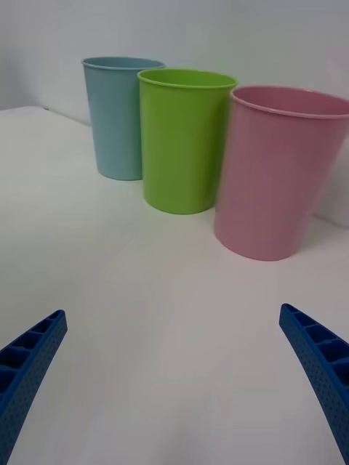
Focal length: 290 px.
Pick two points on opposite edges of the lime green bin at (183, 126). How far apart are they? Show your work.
Real size ≈ 26.1 cm
Opposite edges: (187, 70), (187, 213)
Apparent size = 213 − 70 = 143 px
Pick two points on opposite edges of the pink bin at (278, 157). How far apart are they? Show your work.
Real size ≈ 26.1 cm
Opposite edges: (270, 260), (292, 88)
Apparent size = √((292 − 270)² + (260 − 88)²) = 173 px
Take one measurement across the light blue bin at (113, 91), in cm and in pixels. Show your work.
Real size ≈ 25.5 cm
Opposite edges: (110, 177), (123, 58)
Apparent size = √((123 − 110)² + (177 − 58)²) = 120 px
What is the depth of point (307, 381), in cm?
30.1
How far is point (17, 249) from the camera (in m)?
0.439
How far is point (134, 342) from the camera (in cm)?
32.7
